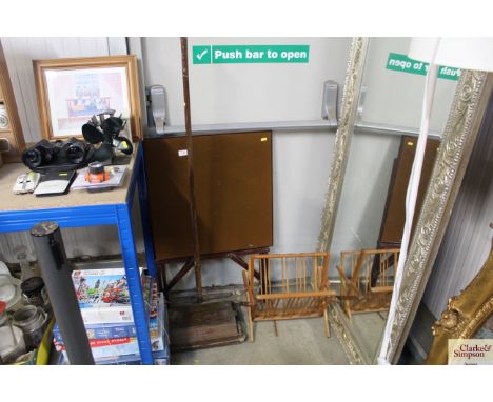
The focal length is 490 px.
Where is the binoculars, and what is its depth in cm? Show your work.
Location: (57, 155)
Endpoints: (22, 159), (93, 151)
Apparent span = sqrt((93 - 22)^2 + (159 - 151)^2) = 71 px
Physical span: about 20.0 cm
Depth = focal length * physical span / apparent span = 490 * 20.0 / 71 = 138.0 cm
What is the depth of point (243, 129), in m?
1.864
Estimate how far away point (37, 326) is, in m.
1.616
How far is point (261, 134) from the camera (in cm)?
186.7
